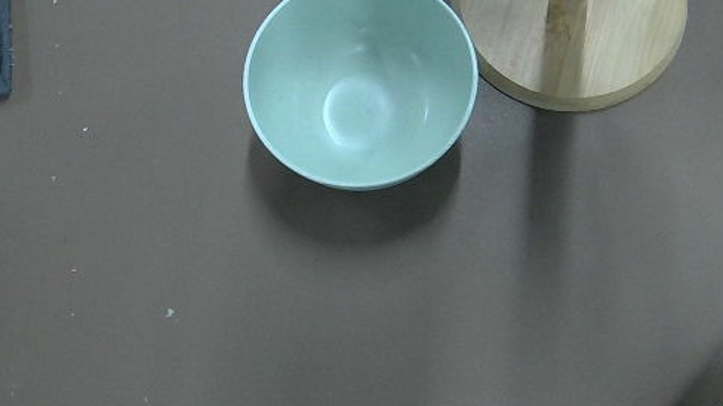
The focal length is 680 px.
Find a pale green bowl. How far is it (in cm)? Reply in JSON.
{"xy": [360, 73], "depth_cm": 43.5}
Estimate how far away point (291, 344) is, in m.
0.407
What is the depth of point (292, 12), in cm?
40.7
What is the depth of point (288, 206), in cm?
42.9
